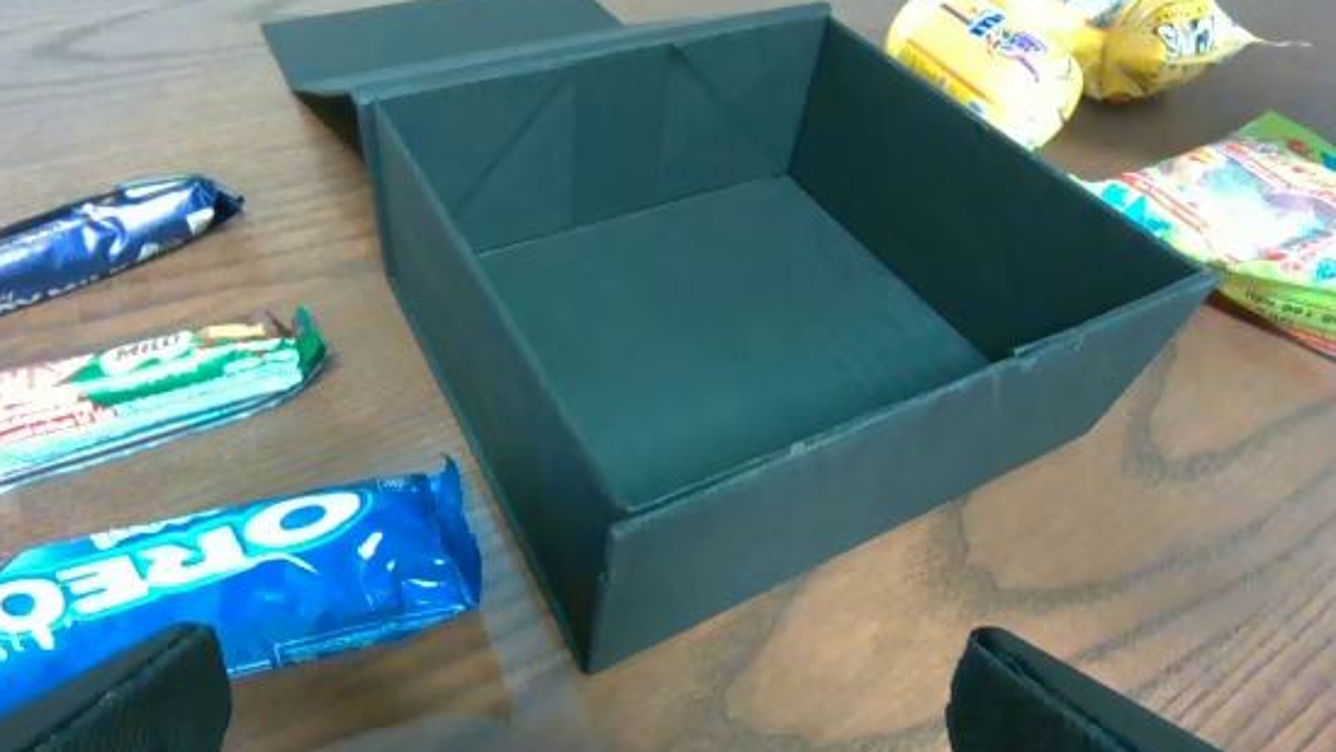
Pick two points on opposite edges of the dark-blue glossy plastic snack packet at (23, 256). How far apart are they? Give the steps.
True size ≈ 2.8 cm
Endpoints: (12, 224), (39, 300)
Size in pixels = sqrt((39 - 12)^2 + (300 - 224)^2) = 81 px
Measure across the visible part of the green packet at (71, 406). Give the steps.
True size ≈ 3.4 cm
Endpoints: (60, 360), (86, 464)
Size in pixels = sqrt((86 - 60)^2 + (464 - 360)^2) = 107 px
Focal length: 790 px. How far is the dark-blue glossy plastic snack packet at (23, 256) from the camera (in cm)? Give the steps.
Distance from the camera = focal length * true size / size in pixels = 790 * 2.8 / 81 = 27.3 cm
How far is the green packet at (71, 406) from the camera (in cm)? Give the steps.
Distance from the camera = focal length * true size / size in pixels = 790 * 3.4 / 107 = 25.1 cm
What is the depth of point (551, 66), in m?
0.281
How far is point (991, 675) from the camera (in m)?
0.085
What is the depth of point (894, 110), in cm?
30.9
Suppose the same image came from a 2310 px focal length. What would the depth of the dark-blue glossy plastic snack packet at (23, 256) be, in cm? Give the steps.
Distance from the camera = focal length * true size / size in pixels = 2310 * 2.8 / 81 = 79.9 cm
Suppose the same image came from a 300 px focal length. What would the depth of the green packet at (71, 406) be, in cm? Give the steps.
Distance from the camera = focal length * true size / size in pixels = 300 * 3.4 / 107 = 9.5 cm
